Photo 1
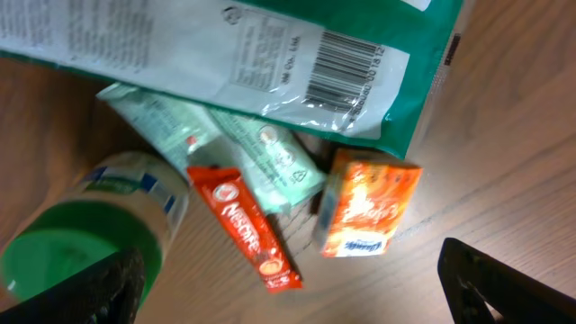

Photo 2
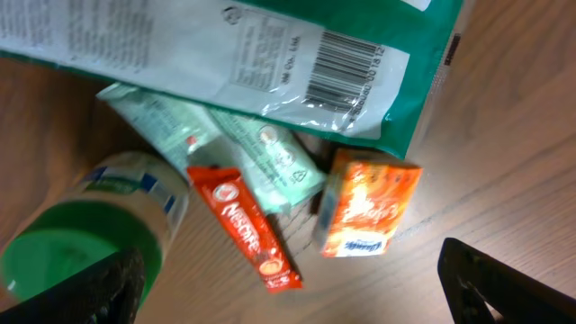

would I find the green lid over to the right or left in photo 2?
Left.
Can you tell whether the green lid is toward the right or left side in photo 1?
Left.
